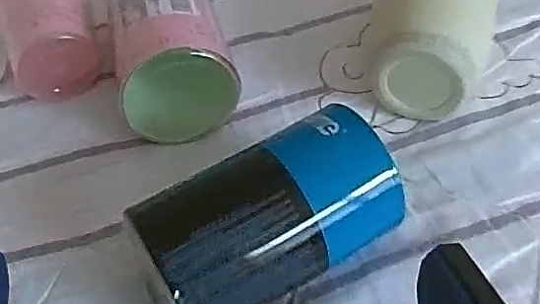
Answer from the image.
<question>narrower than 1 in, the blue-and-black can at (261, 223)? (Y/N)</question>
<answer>N</answer>
